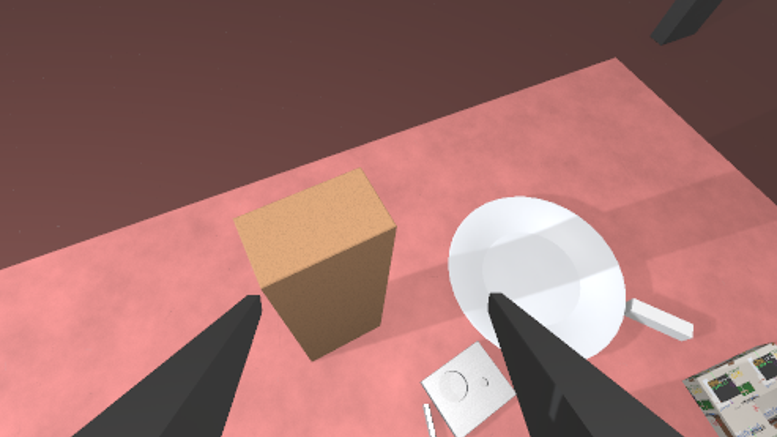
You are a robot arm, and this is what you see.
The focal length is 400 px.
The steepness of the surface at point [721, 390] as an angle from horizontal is 0°.
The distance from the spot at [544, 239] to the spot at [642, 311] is 13 cm.
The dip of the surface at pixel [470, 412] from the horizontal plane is 0°.
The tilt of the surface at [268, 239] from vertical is 90°.
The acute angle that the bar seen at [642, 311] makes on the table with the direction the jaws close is 27°.
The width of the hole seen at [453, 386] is 3 cm.
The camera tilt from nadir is 29°.
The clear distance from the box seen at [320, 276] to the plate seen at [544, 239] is 9 cm.
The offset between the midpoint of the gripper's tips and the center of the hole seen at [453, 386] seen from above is 9 cm.
